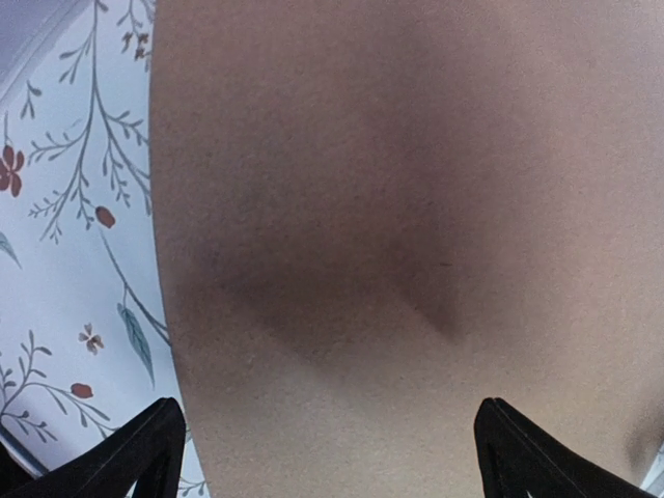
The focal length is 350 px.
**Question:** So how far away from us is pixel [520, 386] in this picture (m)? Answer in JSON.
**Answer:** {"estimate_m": 0.122}

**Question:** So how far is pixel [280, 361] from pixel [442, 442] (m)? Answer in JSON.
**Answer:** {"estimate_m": 0.076}

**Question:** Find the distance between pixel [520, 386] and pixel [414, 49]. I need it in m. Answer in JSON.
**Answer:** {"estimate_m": 0.132}

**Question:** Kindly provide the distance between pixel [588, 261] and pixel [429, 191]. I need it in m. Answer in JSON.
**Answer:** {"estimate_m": 0.079}

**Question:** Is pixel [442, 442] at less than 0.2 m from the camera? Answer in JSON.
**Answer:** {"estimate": true}

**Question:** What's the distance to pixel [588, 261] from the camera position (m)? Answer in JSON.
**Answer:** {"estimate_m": 0.117}

